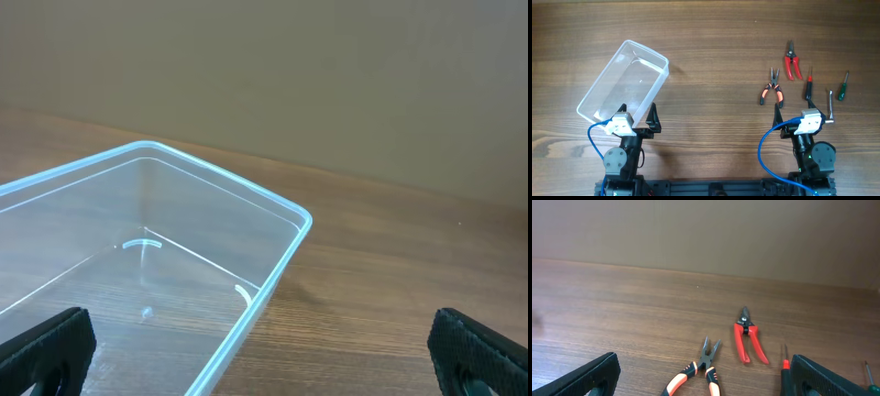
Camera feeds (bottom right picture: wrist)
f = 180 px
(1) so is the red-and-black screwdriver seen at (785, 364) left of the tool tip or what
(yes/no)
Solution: No.
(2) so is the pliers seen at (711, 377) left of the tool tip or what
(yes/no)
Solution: No.
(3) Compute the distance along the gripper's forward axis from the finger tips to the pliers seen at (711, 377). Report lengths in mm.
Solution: 119 millimeters.
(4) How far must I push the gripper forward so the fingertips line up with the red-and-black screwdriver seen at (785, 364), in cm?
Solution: 15.2 centimeters.
